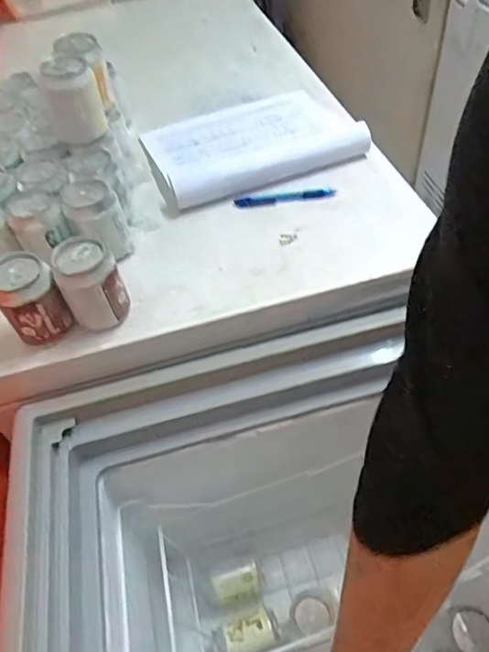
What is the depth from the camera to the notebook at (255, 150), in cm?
78.0
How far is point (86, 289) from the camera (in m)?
0.528
